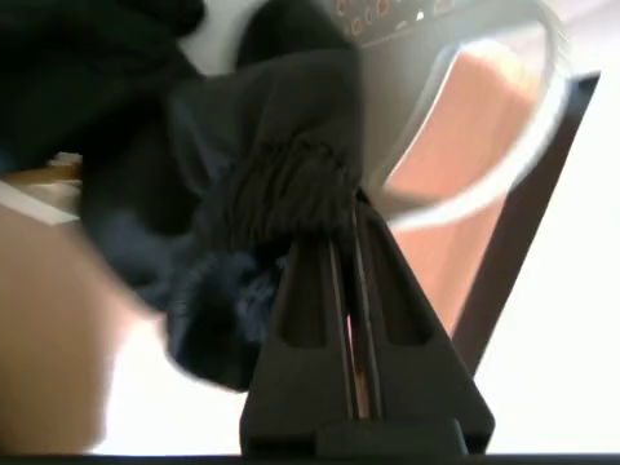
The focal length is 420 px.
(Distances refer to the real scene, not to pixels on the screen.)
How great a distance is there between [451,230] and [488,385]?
9.02 inches

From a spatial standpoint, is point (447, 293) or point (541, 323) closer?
point (541, 323)

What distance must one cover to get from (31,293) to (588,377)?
0.69 metres

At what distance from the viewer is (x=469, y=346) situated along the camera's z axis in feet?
2.09

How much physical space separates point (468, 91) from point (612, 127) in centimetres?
19.4

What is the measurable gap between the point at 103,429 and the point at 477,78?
76.4 cm

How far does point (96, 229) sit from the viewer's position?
262 millimetres

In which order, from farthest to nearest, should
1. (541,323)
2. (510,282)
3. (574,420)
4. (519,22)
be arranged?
(510,282), (541,323), (574,420), (519,22)

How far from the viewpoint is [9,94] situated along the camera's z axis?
259 millimetres

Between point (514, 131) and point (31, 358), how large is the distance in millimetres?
790

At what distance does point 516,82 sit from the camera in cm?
62.9

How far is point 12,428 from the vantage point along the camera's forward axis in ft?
2.02

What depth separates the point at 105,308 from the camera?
60.5cm

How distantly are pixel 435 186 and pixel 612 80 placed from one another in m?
0.25

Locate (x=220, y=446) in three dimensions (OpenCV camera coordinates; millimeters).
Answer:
(-139, 334, 661)

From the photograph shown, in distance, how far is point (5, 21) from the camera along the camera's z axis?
0.818 feet

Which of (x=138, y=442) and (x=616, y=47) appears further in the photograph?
(x=138, y=442)

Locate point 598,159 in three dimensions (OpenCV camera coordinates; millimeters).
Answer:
(353, -89, 515)

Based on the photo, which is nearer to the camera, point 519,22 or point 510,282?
point 519,22

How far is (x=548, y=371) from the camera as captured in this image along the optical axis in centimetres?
48.9

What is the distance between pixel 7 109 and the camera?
0.26m

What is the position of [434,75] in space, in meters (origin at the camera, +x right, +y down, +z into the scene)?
(0.094, -0.118, 0.318)

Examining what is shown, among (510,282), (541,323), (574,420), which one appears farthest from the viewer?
(510,282)
